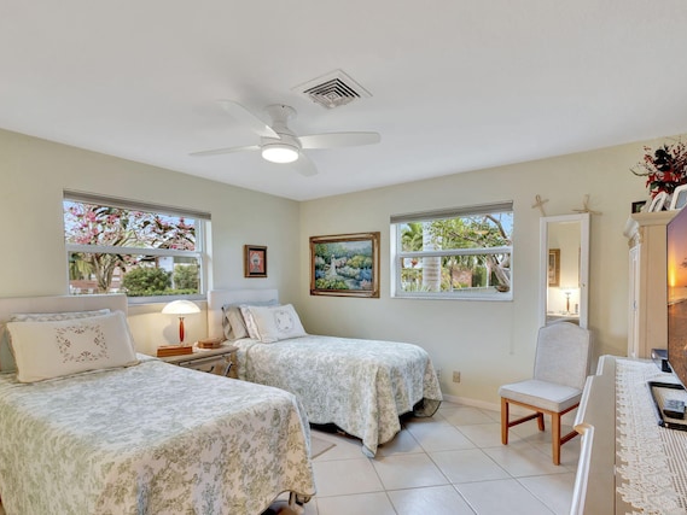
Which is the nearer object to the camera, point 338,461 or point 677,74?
point 677,74

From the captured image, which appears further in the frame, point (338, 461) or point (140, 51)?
point (338, 461)

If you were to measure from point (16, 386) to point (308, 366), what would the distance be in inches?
72.3

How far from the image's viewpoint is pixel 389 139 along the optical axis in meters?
2.55

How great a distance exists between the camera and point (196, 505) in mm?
1415

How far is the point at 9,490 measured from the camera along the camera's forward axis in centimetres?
173

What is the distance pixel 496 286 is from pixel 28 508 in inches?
141

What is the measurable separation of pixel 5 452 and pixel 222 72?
217 centimetres

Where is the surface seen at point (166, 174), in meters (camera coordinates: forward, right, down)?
(3.34, -1.70, -0.80)

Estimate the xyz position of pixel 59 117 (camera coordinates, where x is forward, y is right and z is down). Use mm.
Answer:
(2218, -1795, -886)

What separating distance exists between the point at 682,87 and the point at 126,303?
3967 mm

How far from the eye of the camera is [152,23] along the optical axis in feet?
4.50

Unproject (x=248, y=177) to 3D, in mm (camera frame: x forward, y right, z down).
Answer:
(3634, -993, -829)

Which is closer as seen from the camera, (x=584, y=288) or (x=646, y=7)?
(x=646, y=7)

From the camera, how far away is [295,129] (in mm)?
2331

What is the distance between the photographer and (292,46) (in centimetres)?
150

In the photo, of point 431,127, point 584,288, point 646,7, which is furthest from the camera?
point 584,288

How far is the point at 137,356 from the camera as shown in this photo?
258cm

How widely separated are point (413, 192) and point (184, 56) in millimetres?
2709

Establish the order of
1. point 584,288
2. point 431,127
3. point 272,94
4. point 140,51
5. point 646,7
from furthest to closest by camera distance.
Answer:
point 584,288
point 431,127
point 272,94
point 140,51
point 646,7

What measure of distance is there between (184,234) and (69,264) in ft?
3.32

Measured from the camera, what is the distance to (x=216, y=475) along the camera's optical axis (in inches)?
59.3

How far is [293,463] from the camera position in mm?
1846
